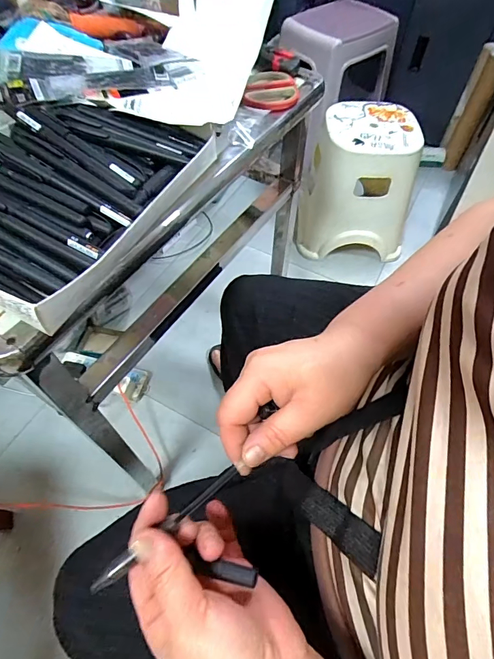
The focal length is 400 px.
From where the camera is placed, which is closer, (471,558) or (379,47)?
(471,558)

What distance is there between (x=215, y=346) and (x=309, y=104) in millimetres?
659

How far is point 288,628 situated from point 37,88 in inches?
21.41

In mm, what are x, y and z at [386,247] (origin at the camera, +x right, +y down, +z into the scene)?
(451, -264, 1274)

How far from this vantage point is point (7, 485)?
86.3 cm

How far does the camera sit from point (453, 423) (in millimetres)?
182

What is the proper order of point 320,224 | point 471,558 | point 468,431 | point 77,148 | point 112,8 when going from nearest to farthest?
1. point 471,558
2. point 468,431
3. point 77,148
4. point 112,8
5. point 320,224

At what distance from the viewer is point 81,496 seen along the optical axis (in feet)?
2.872

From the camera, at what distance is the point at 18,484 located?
2.835ft

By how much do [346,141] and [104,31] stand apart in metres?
0.660

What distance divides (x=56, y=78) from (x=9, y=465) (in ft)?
2.610

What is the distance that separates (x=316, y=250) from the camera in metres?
1.291

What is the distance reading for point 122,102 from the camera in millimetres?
444

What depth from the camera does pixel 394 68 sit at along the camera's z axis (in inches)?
56.72

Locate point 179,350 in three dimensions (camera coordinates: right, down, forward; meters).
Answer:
(-0.187, 0.057, 1.092)

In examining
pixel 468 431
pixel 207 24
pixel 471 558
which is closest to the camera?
pixel 471 558

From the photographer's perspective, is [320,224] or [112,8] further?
[320,224]

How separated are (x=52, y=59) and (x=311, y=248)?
0.934 m

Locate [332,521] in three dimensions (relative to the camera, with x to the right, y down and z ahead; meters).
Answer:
(0.063, 0.140, 0.290)

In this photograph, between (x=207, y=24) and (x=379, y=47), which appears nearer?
(x=207, y=24)

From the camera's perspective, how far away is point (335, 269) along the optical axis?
1277 millimetres

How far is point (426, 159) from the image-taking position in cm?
156.0

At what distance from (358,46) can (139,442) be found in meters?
1.344
